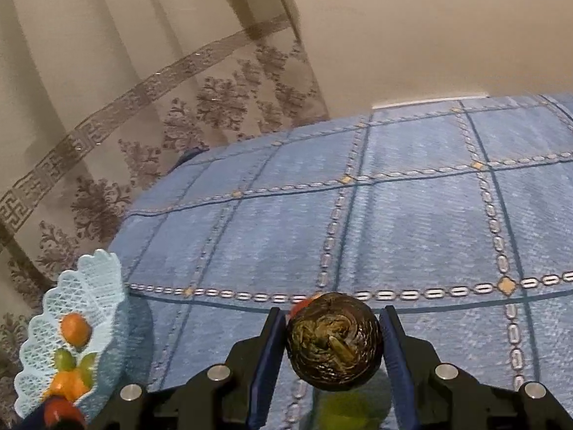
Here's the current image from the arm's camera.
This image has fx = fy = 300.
How wide must the gripper open to fit around the dark brown fruit near 333,338?

3.6 cm

Between the green fruit near 347,420 and the blue checked cloth, which is at greater depth?

the blue checked cloth

distance from the blue checked cloth near 552,240 to the green fruit near 347,420?

17.1 cm

